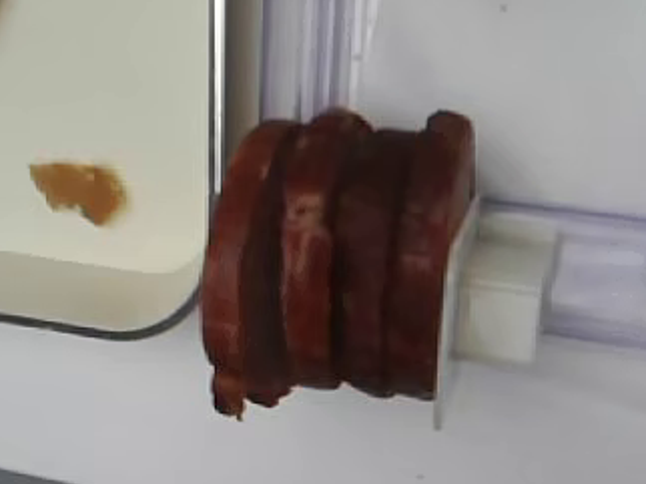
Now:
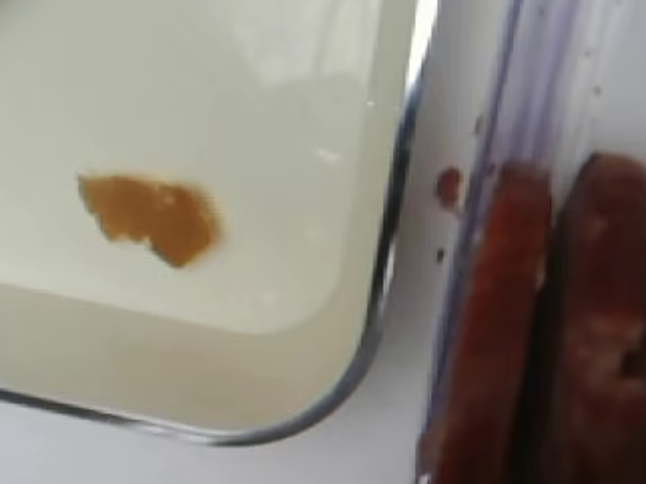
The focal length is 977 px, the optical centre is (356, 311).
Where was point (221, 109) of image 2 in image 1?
[120, 112]
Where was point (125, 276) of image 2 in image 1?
[67, 237]
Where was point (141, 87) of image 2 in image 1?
[67, 101]
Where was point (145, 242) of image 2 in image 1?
[77, 209]
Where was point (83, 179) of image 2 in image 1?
[33, 167]
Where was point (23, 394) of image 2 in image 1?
out of view
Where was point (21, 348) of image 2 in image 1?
out of view
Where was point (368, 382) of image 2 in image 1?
hidden
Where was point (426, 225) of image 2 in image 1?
hidden
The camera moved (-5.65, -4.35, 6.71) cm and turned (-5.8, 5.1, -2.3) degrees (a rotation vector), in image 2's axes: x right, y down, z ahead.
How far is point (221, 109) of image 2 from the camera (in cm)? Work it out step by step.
In image 1: (120, 112)
Lens distortion: small
Corrected for the turn = (120, 112) rotated by (5.8, -5.1, 2.3) degrees = (29, -12)
Disparity in x = 29 - 221 = -192 px
Pixels from centre = 29 - 356 = -327 px
Depth = (focal length * move right - pixels from centre * move ahead) / disparity = (977 * (-5.65) - (-327) * 6.71) / (-192) = (-5520.05 - (-2194.17)) / (-192) = -3325.88 / (-192) = 17.3 cm
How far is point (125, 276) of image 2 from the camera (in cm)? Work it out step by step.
In image 1: (67, 237)
Lens distortion: small
Corrected for the turn = (67, 237) rotated by (5.8, -5.1, 2.3) degrees = (-30, 118)
Disparity in y = 118 - 276 = -158 px
Pixels from centre = 118 - 311 = -193 px
Depth = (focal length * move down - pixels from centre * move ahead) / disparity = (977 * (-4.35) - (-193) * 6.71) / (-158) = (-4249.95 - (-1295.03)) / (-158) = -2954.92 / (-158) = 18.7 cm
